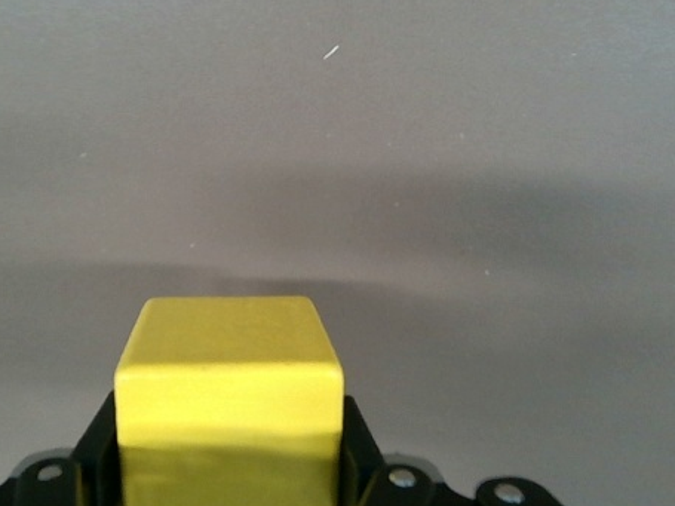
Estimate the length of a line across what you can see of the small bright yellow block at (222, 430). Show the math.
Real size ≈ 5.0 cm
Edge pixels: (118, 432), (341, 428)
Size in pixels = √((341 − 118)² + (432 − 428)²) = 223 px
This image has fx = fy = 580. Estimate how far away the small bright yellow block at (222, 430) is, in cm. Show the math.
Distance = focal length × real size ÷ size in pixels = 580 × 5.0 ÷ 223 = 13.0 cm
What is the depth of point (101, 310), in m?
0.220
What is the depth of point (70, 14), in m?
0.194
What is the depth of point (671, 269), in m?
0.212
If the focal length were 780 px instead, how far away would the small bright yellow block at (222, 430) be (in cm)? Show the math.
Distance = focal length × real size ÷ size in pixels = 780 × 5.0 ÷ 223 = 17.5 cm
